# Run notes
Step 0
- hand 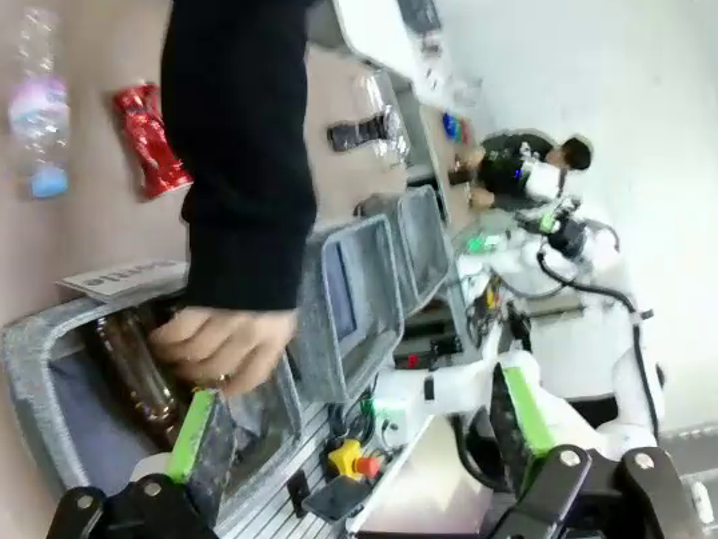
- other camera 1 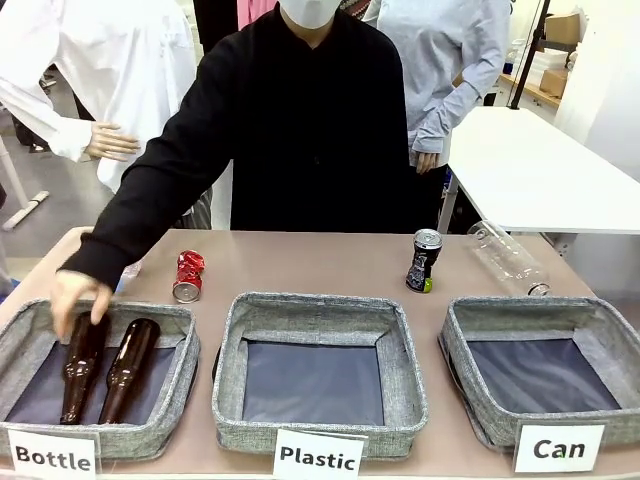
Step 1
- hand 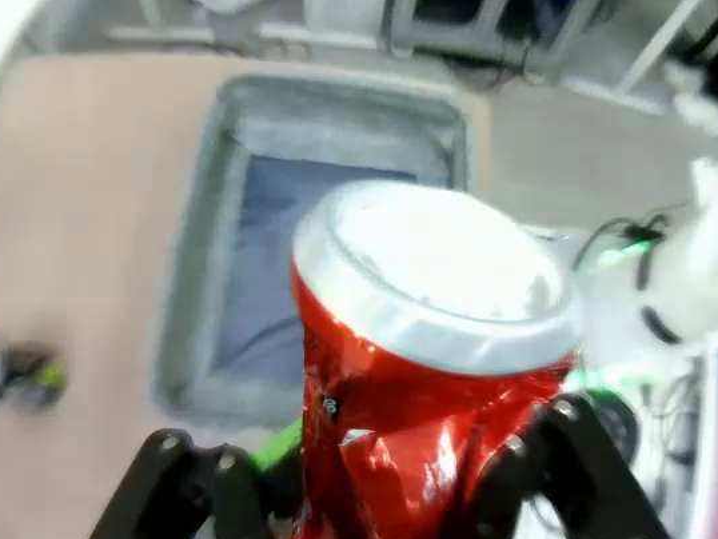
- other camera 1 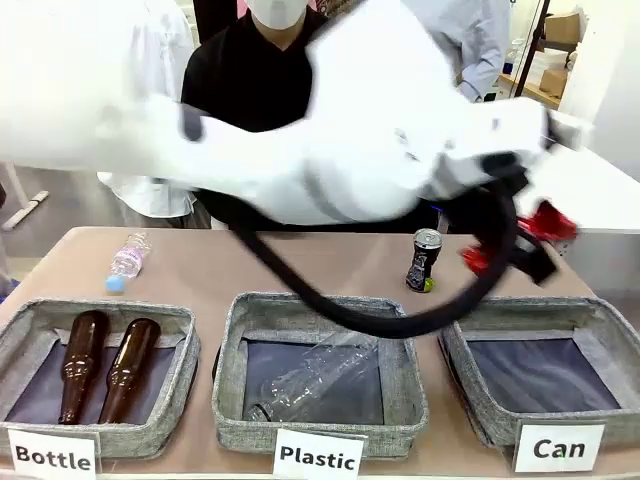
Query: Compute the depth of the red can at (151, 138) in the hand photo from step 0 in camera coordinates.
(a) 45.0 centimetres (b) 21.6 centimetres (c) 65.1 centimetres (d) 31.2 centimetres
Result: (a) 45.0 centimetres
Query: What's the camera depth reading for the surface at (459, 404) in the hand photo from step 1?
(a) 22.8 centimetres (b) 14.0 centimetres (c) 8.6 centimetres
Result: (c) 8.6 centimetres
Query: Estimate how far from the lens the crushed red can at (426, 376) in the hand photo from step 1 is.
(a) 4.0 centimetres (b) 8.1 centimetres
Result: (b) 8.1 centimetres
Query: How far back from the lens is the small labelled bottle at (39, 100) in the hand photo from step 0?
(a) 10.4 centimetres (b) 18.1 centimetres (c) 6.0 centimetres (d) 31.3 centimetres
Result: (d) 31.3 centimetres
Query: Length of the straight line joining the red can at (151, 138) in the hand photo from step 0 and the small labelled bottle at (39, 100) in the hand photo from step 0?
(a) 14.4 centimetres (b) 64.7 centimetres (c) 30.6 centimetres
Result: (a) 14.4 centimetres
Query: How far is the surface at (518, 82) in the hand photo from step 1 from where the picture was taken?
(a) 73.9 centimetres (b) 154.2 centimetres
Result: (b) 154.2 centimetres
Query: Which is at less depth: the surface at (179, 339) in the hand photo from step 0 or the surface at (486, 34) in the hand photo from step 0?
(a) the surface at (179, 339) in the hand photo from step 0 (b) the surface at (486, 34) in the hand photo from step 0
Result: (a) the surface at (179, 339) in the hand photo from step 0
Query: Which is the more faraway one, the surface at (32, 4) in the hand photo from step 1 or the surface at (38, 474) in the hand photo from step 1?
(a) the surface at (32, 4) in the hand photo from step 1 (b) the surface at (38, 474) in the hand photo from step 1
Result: (a) the surface at (32, 4) in the hand photo from step 1
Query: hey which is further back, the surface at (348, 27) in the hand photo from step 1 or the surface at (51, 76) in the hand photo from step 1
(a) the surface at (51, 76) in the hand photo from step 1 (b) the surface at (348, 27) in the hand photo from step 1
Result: (b) the surface at (348, 27) in the hand photo from step 1
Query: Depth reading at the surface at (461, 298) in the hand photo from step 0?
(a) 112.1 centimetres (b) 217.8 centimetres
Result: (b) 217.8 centimetres
